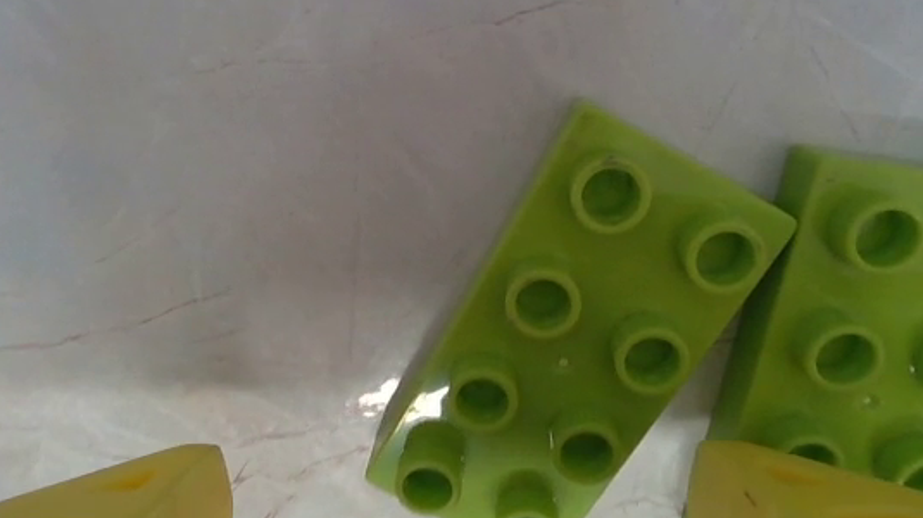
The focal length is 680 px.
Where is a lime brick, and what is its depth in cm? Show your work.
Position in the image: (566, 332)
Edge pixels: (472, 281), (666, 404)
Size in the image = √((666 - 472)² + (404 - 281)²) = 230 px
Actual size ≈ 3.2 cm
Depth = focal length · actual size / size in the image = 680 · 3.2 / 230 = 9.5 cm
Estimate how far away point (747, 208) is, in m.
0.085
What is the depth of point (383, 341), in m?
0.105
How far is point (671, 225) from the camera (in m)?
0.086
